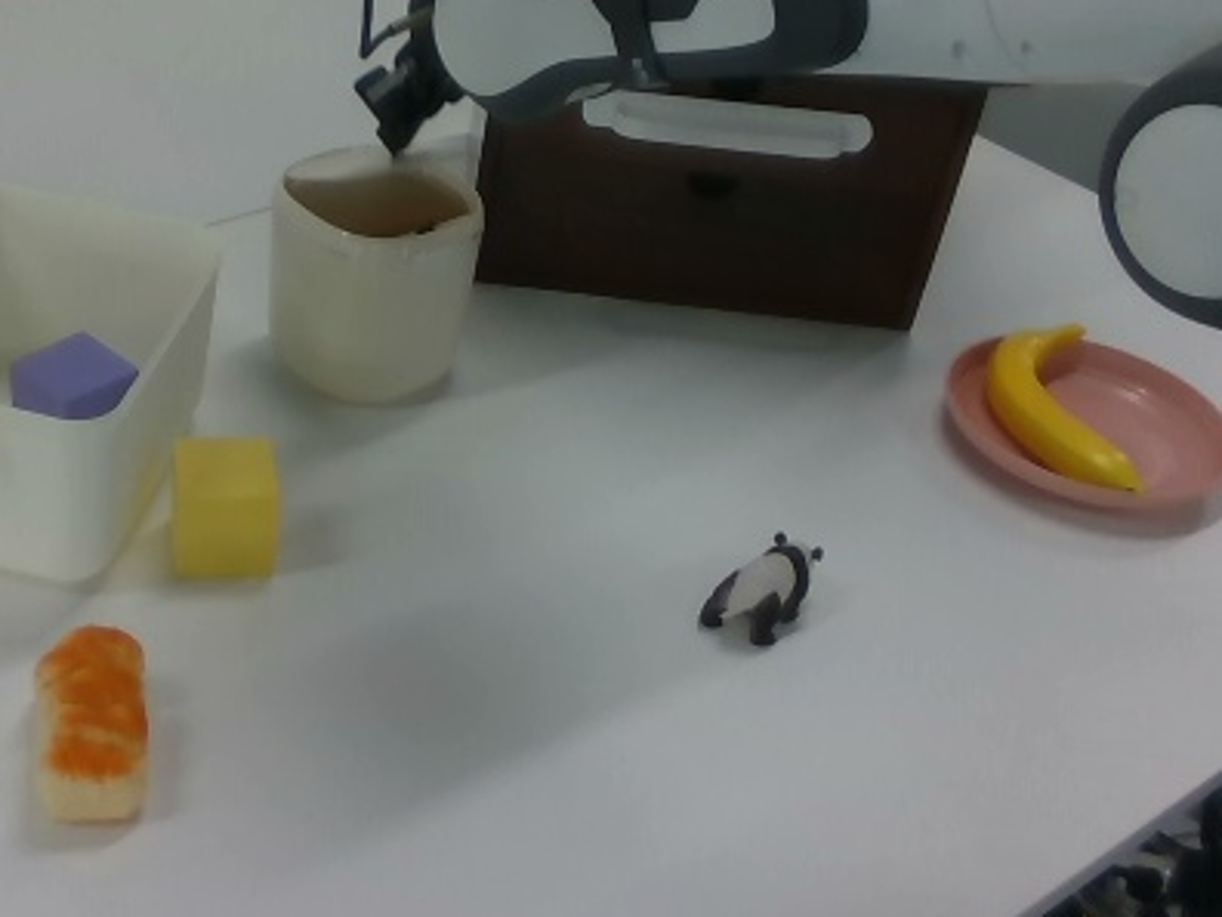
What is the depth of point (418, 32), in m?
1.132
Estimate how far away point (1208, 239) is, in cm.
63.5
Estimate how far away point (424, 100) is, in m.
1.189
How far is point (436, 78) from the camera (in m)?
1.166
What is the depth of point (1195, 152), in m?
0.634
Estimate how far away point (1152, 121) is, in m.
0.653
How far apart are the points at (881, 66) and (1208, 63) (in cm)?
17.5
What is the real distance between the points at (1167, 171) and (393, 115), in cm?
59.8
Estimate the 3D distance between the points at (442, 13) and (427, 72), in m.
0.206
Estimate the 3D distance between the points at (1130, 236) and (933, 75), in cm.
16.5
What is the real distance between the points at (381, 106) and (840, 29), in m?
0.404
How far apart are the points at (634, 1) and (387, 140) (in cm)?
39.7
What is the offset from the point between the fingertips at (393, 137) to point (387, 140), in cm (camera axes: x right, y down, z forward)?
-0.5, 0.4, -1.8
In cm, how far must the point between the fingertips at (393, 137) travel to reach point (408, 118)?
4.9
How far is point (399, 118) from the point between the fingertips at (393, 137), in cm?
6.8
